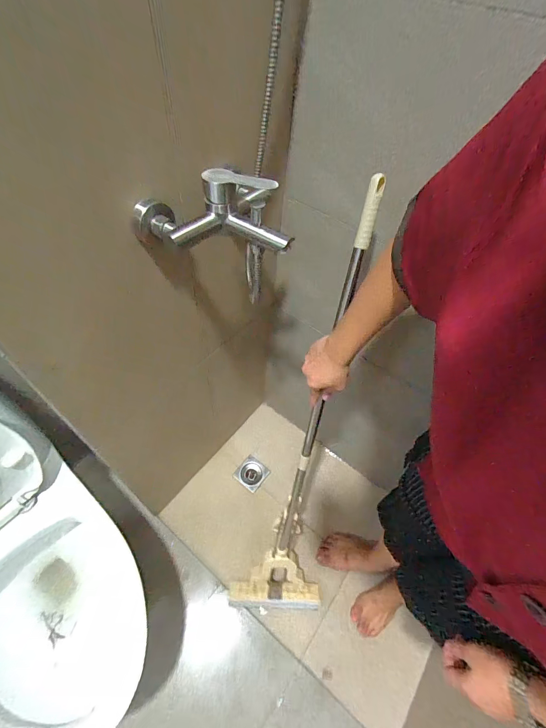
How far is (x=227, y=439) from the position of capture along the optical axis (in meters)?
1.24

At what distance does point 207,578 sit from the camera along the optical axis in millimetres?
1042

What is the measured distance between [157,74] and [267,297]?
0.52 metres

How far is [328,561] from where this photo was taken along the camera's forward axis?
3.535ft

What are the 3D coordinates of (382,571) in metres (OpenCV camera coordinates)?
(0.353, 0.667, 1.036)

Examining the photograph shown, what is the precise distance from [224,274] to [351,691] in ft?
3.83

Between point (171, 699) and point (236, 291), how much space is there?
3.689ft

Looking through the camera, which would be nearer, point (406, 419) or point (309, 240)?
point (309, 240)

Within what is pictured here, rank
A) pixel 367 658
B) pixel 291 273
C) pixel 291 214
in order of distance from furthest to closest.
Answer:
1. pixel 367 658
2. pixel 291 273
3. pixel 291 214

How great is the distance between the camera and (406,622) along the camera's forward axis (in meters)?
0.94

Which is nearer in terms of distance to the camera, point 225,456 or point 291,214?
point 291,214

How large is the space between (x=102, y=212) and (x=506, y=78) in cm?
71.8

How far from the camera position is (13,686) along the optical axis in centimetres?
62.2

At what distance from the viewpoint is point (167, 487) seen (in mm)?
1140

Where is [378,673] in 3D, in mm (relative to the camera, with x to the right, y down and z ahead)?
(289, 848, 883)

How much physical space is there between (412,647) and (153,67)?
137.9 cm

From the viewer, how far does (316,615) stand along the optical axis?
0.96 m

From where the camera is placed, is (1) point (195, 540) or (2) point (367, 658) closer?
(2) point (367, 658)

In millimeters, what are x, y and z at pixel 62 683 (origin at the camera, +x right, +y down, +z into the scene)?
(-423, 642, 648)

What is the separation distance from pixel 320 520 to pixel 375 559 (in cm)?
20.9

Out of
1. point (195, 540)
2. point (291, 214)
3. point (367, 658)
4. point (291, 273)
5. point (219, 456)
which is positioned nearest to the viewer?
point (291, 214)

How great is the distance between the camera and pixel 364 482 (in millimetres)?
1224

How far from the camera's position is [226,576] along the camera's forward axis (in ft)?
3.46
